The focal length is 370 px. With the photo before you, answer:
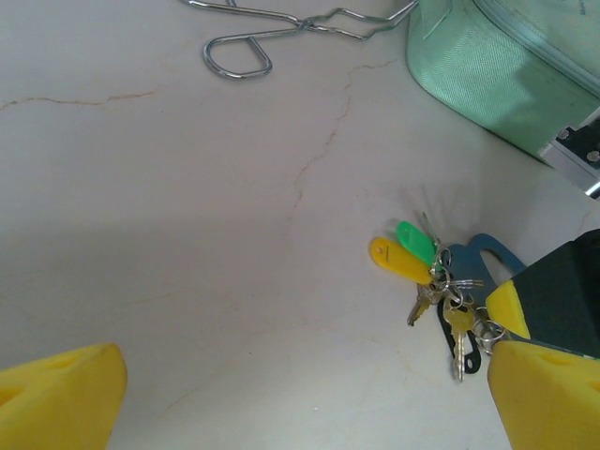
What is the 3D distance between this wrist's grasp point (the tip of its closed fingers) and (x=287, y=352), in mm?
100

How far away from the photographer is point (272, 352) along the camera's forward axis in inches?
7.29

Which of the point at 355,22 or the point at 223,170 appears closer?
the point at 223,170

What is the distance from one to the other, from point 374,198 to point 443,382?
4.90 inches

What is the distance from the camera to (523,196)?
34.0 cm

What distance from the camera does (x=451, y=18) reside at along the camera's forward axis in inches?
11.86

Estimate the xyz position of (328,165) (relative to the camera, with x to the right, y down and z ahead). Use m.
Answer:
(0.019, -0.040, 0.254)

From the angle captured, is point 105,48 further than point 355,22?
No

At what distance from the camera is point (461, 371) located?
0.227 metres

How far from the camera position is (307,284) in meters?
0.209

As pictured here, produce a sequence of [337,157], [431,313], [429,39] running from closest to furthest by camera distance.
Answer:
[431,313]
[337,157]
[429,39]

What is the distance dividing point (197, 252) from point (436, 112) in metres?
0.258

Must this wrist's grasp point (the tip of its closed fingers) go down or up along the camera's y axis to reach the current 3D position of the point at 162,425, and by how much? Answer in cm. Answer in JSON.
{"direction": "down", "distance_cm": 4.9}

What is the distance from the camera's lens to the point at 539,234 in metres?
0.325

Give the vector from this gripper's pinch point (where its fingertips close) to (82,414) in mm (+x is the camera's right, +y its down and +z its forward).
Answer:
(-48, 6, -15)

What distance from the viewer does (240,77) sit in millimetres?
251

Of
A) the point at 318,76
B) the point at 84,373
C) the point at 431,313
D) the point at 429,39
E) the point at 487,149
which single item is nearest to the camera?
the point at 84,373

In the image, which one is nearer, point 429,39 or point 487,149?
point 429,39

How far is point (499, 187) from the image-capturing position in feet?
1.078

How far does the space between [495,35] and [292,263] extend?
24.4 centimetres

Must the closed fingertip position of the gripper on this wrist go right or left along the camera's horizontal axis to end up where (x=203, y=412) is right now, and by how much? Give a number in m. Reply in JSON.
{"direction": "left", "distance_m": 0.044}

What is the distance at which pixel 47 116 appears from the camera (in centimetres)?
18.7

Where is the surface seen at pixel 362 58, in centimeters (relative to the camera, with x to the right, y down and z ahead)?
(5.4, -14.6, 32.3)

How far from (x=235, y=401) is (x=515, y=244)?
0.257 metres

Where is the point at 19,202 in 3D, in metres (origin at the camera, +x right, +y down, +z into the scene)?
(-0.128, -0.010, 0.165)

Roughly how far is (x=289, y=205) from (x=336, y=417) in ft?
0.391

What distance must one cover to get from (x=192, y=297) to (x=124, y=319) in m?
0.031
